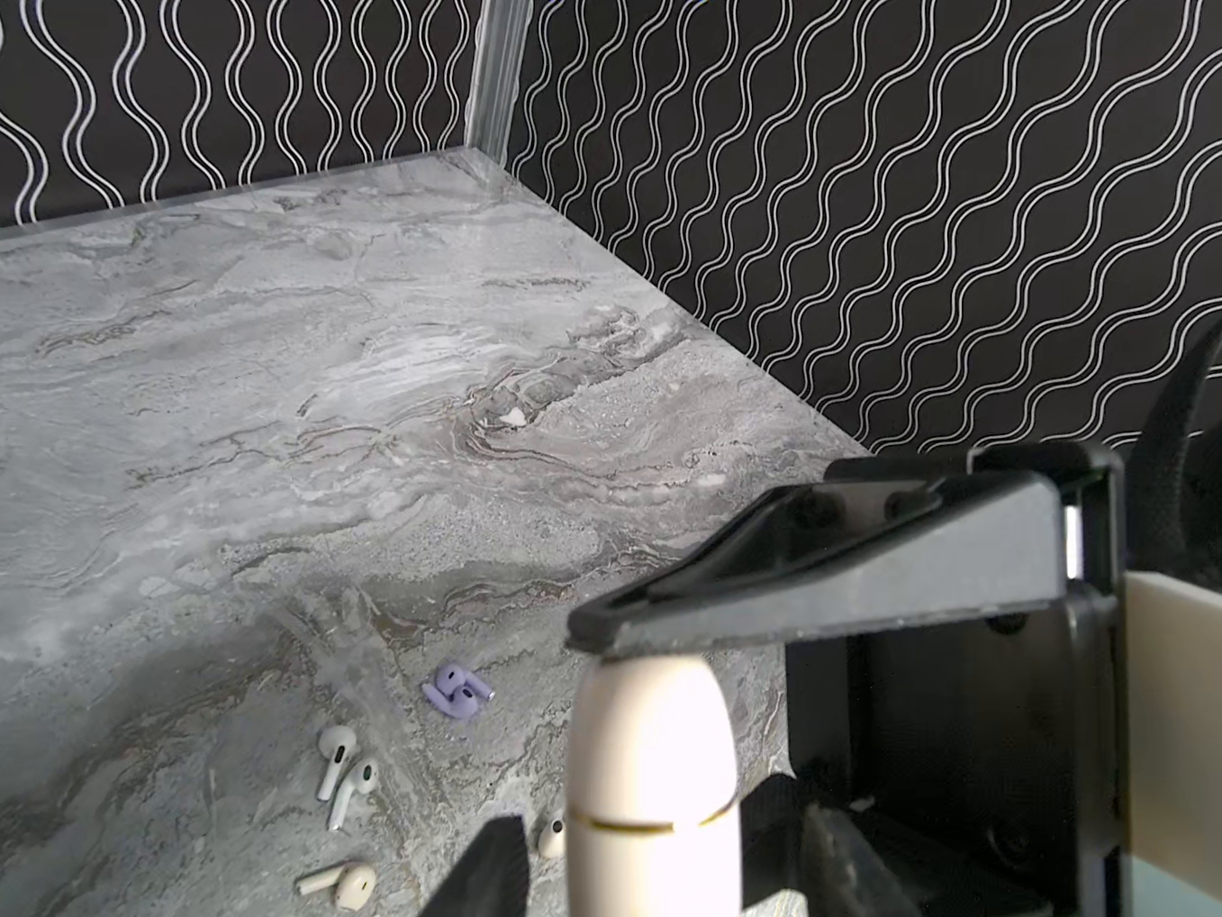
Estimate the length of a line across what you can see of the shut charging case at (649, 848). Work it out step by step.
True size ≈ 2.1 cm
Endpoints: (568, 852), (740, 845)
Size in pixels = √((740 − 568)² + (852 − 845)²) = 172 px
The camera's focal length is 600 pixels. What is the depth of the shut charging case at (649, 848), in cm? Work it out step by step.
Distance = focal length × true size / size in pixels = 600 × 2.1 / 172 = 7.3 cm
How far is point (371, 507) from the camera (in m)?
0.40
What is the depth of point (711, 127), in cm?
64.3
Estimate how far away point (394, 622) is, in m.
0.36
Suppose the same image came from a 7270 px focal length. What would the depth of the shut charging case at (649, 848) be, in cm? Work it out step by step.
Distance = focal length × true size / size in pixels = 7270 × 2.1 / 172 = 88.8 cm
